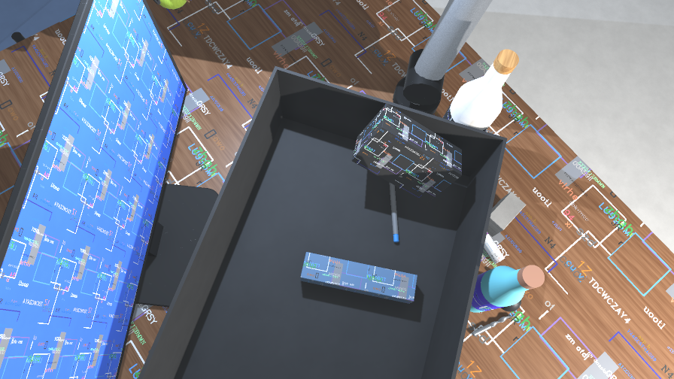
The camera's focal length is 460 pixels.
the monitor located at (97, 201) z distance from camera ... 55.7 centimetres
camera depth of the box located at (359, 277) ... 77.9 centimetres
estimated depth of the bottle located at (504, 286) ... 65.9 centimetres
